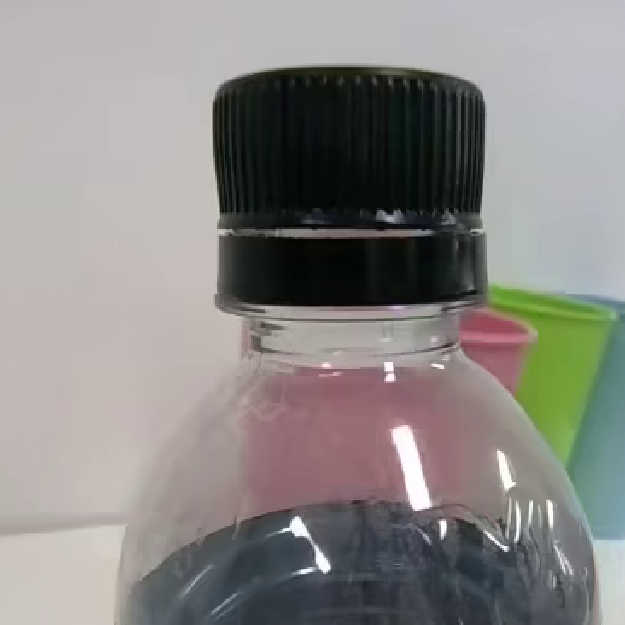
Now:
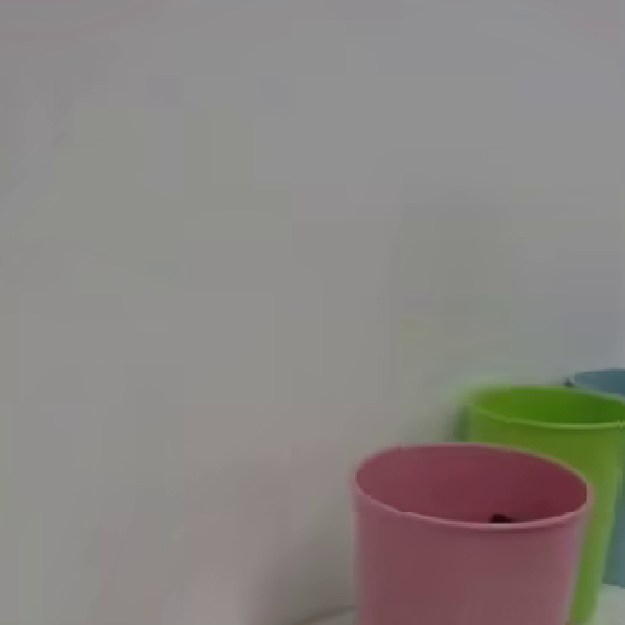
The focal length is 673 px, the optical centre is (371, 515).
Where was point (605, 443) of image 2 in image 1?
[572, 339]
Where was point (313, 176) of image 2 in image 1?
out of view
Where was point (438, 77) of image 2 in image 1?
out of view
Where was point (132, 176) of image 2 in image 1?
out of view
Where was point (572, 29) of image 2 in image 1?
out of view
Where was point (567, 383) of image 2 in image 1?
[548, 300]
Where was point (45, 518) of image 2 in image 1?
out of view
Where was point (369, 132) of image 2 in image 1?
out of view
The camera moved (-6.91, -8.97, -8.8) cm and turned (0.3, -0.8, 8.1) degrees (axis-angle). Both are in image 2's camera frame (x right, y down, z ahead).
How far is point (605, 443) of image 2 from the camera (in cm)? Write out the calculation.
Same point in image 1: (572, 339)
Lens distortion: small
Corrected for the turn = (572, 339) rotated by (-0.3, 0.8, -8.1) degrees = (555, 315)
Shift in y = 315 - 443 = -128 px
Pixels from centre = 315 - 515 = -200 px
Depth = (focal length * move down - pixels from centre * move ahead) / shift = (673 * (-8.97) - (-200) * (-8.8)) / (-128) = (-6036.81 - 1760) / (-128) = -7796.81 / (-128) = 60.9 cm
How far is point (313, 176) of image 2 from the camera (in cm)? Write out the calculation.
Same point in image 1: out of view, so can't triangulate
Depth ~ 53.8 cm
